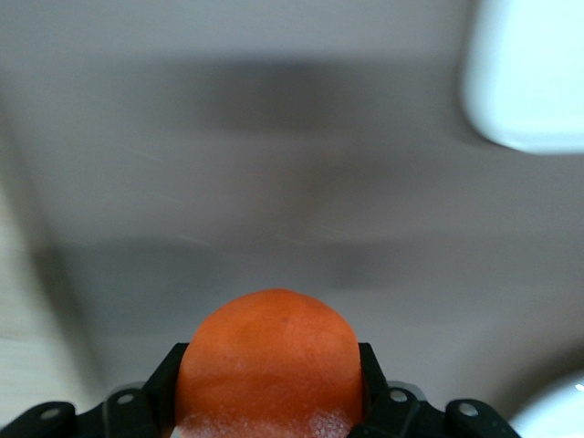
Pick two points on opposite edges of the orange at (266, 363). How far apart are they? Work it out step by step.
Actual size ≈ 6.5 cm
Edge pixels: (181, 363), (359, 363)
Apparent size = 359 − 181 = 178 px
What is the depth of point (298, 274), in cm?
21.6
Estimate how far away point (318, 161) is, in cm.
18.2
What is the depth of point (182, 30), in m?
0.150
